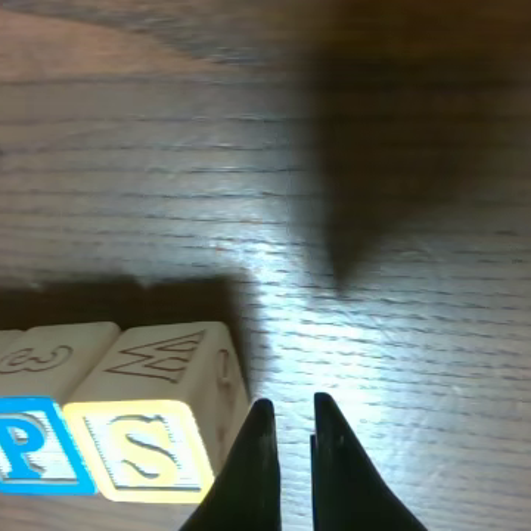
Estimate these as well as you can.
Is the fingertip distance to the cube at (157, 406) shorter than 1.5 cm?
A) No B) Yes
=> A
